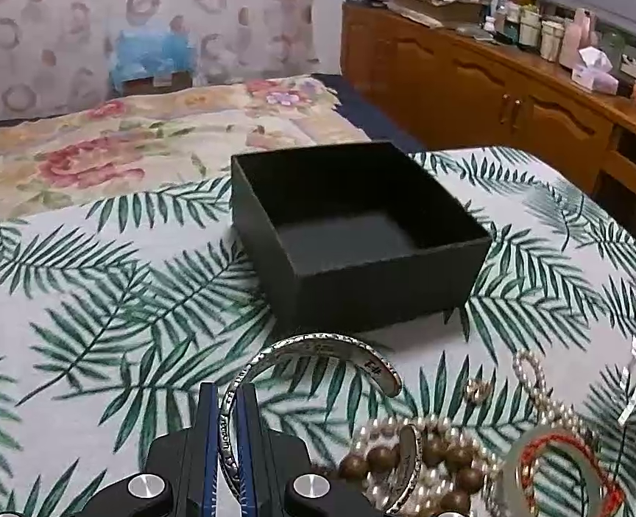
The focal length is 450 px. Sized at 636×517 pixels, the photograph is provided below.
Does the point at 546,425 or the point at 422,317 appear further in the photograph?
the point at 422,317

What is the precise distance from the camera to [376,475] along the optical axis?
0.626ft

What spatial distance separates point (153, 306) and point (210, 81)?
1994 mm

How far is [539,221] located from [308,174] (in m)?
0.23

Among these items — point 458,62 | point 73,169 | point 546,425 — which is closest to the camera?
point 546,425

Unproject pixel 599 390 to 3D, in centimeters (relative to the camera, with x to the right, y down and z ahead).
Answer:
(19.1, 8.1, 24.9)

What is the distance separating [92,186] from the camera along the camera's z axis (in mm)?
899

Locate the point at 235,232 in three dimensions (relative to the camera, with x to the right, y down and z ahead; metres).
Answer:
(-0.059, -0.019, 0.326)

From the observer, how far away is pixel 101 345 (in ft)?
0.76

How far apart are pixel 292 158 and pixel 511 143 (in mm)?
1377

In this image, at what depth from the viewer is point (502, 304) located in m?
0.30

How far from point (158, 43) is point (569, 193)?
73.88 inches

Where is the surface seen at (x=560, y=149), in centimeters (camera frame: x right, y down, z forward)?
(78.7, -34.6, 127.1)

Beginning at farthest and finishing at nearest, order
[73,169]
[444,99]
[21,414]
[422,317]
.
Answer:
1. [444,99]
2. [73,169]
3. [422,317]
4. [21,414]

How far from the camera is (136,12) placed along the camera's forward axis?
1684 millimetres

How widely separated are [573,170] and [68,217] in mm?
1390

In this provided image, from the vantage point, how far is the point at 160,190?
36.0 centimetres

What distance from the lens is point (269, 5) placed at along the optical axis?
6.254 ft

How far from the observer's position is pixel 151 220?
32.7 cm

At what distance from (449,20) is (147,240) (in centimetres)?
173.1

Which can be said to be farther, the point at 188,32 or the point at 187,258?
the point at 188,32

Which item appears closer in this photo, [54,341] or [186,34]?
[54,341]

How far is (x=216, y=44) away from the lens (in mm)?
1923
